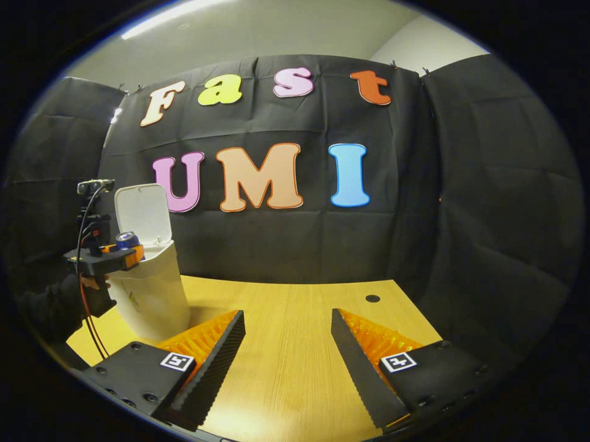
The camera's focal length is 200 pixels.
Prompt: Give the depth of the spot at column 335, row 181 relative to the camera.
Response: Around 30.2 in

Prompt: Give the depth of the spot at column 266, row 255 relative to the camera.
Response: Around 31.4 in

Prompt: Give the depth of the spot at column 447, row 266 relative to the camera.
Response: Around 29.2 in

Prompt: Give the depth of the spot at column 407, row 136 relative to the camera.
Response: Around 29.4 in

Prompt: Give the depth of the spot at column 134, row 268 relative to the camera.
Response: Around 11.4 in

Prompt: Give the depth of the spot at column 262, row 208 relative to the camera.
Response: Around 30.8 in

